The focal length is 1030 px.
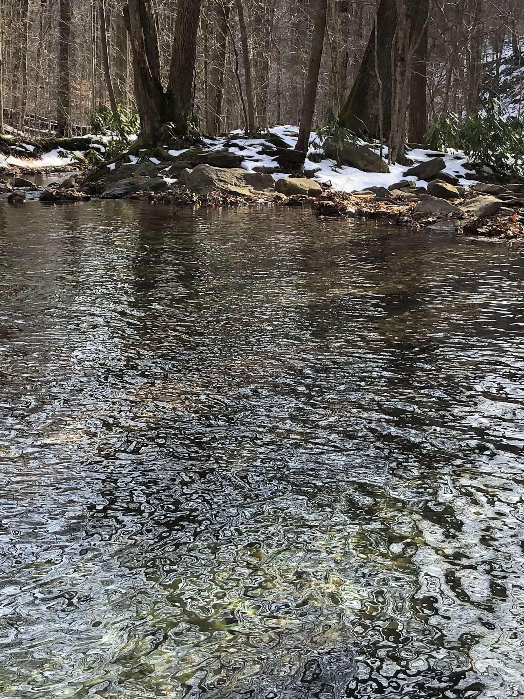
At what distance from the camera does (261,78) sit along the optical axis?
26.1 meters

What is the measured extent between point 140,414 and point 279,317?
2.18 meters

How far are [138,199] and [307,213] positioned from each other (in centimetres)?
303

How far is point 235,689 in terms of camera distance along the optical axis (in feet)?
7.57

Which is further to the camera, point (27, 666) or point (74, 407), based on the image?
point (74, 407)

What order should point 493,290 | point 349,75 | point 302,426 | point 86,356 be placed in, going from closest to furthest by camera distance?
point 302,426
point 86,356
point 493,290
point 349,75

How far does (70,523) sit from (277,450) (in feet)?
3.28

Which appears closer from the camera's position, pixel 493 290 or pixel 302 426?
pixel 302 426

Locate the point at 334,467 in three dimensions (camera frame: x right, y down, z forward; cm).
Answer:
(26, 42, 375)

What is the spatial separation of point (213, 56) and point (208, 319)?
18802mm

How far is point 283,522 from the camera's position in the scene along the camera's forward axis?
10.6ft

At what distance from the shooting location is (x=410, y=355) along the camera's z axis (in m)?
5.50

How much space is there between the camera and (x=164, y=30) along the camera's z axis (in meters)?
26.3

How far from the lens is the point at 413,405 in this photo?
4.56 m

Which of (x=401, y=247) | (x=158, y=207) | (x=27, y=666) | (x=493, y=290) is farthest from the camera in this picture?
(x=158, y=207)

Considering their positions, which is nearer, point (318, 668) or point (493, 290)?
point (318, 668)

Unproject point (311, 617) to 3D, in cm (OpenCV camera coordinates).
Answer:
(12, 68, 265)

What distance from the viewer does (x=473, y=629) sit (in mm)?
2599

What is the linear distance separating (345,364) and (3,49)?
3558 cm

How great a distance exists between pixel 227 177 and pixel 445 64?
25.3 metres

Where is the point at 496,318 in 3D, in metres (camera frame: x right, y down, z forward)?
(1.44, -0.19, 6.50)

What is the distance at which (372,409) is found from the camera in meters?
4.49

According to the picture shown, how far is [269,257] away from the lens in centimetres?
898
